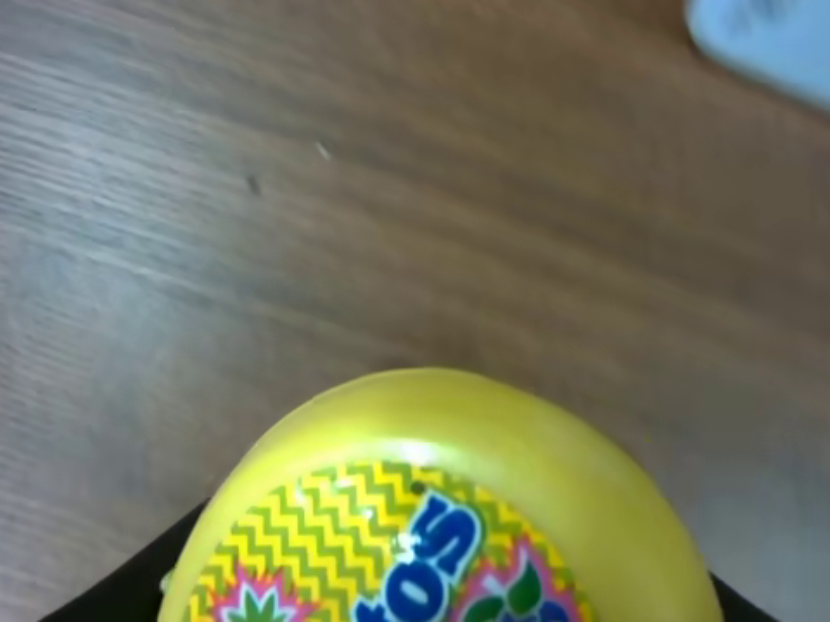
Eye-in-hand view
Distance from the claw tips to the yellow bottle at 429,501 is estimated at 4.0 cm.
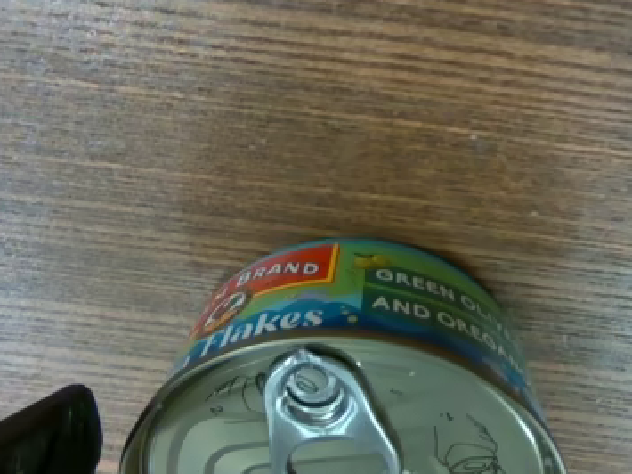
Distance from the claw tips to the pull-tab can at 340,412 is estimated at 0.8 cm.
